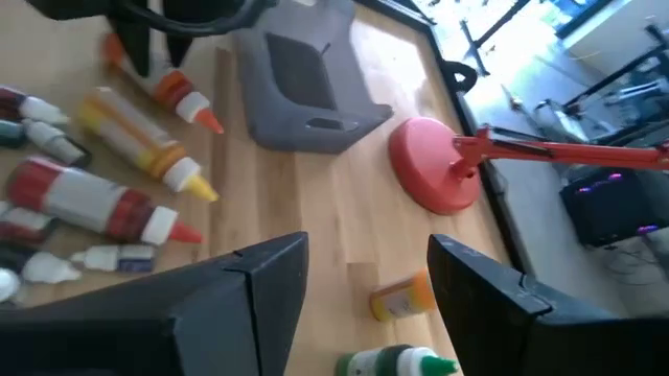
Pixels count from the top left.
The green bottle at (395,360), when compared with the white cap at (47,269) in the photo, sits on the right.
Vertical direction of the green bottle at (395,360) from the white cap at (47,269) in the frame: down
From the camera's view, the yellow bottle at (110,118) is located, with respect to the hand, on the left.
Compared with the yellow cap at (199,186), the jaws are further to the right in the image.
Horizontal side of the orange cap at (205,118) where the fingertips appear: right
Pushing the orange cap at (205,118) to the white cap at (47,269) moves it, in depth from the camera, closer
